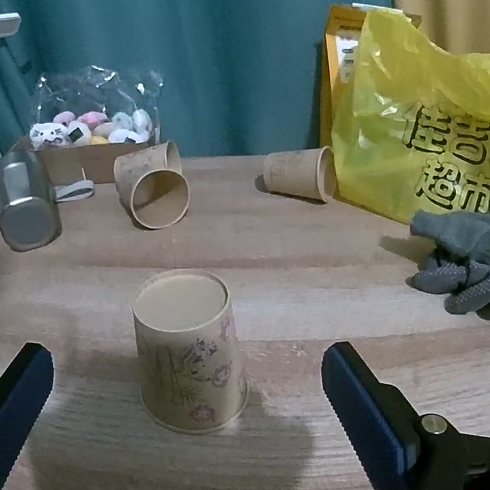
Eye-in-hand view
To pick up the printed paper cup, how wide is it across? (Unit: inches) Around 2.2 in.
ok so the printed paper cup and the yellow plastic bag, which one is further away from the camera in this shot The yellow plastic bag.
So how far away from us is the wooden table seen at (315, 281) in this picture? (Unit: inches) Around 13.0 in.
